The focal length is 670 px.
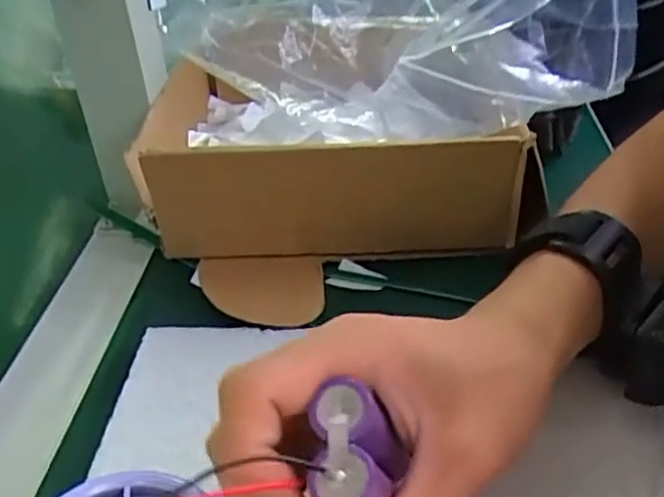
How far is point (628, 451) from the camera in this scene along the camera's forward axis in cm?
26.3

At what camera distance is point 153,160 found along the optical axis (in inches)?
13.61

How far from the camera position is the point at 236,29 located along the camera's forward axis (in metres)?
0.46

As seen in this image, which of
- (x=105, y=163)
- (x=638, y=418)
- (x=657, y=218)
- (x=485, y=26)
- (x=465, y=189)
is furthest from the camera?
(x=485, y=26)

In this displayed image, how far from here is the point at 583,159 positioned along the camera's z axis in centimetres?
47.0

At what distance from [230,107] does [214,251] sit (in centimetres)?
16.0

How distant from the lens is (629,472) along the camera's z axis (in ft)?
0.84

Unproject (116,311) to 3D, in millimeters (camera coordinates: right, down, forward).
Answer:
(-112, 33, 372)

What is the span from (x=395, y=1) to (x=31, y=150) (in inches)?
20.38

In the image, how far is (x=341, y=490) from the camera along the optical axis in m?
0.18

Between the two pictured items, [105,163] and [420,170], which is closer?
[420,170]

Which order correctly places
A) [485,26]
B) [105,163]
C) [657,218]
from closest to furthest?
1. [657,218]
2. [105,163]
3. [485,26]

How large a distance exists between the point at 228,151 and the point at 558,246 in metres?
0.17

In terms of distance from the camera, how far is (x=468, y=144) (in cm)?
34.1

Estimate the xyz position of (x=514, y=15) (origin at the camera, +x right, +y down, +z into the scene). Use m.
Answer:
(0.142, -0.180, 0.506)

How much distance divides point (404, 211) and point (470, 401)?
7.15 inches

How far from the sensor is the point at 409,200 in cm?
36.6

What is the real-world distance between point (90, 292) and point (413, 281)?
0.573 ft

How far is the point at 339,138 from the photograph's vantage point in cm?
43.3

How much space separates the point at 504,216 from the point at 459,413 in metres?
0.19

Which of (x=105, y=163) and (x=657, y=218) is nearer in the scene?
(x=657, y=218)

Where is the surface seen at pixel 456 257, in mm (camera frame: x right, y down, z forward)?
(72, 5, 381)

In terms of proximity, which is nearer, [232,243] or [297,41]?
[232,243]
